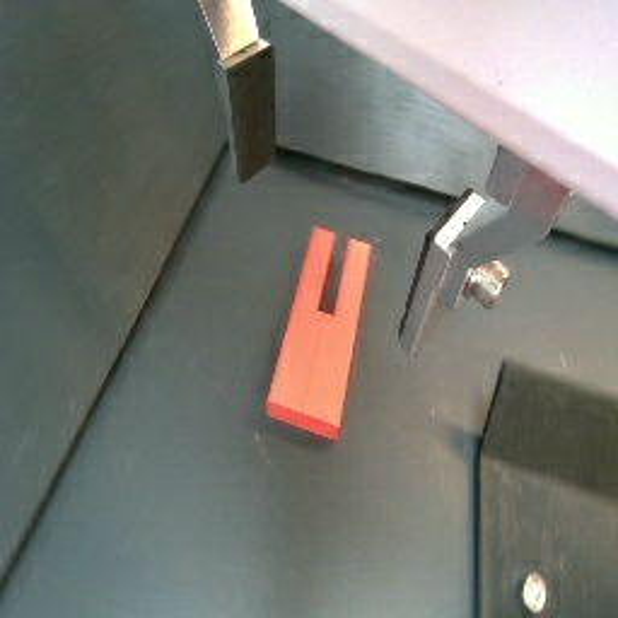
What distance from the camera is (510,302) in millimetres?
256

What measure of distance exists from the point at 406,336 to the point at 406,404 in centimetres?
9.5

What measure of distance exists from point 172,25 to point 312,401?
0.746ft

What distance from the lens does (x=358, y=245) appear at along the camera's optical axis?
9.88 inches

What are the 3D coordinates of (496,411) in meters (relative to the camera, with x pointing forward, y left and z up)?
(0.195, -0.101, -0.039)

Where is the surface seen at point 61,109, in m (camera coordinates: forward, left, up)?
(0.206, 0.132, 0.083)

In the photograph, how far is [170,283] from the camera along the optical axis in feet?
0.814

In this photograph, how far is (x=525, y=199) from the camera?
88 millimetres

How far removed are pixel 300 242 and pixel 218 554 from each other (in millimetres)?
158

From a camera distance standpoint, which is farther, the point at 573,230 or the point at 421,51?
the point at 573,230

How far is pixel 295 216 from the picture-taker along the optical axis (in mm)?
281

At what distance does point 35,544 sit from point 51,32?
0.201 metres

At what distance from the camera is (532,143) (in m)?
0.064

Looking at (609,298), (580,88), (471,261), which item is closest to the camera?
(580,88)

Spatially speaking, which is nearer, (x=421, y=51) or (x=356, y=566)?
(x=421, y=51)

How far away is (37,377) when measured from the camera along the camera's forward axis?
18.3cm

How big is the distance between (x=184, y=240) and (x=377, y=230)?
13.9cm

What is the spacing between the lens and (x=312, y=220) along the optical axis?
280 millimetres

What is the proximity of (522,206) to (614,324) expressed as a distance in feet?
0.752

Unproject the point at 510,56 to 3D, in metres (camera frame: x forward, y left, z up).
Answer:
(0.063, -0.035, 0.032)

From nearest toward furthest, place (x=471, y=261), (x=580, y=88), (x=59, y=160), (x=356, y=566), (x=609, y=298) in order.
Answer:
(x=580, y=88) < (x=471, y=261) < (x=356, y=566) < (x=59, y=160) < (x=609, y=298)

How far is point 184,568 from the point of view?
0.580 feet

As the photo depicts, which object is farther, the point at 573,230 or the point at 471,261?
the point at 573,230
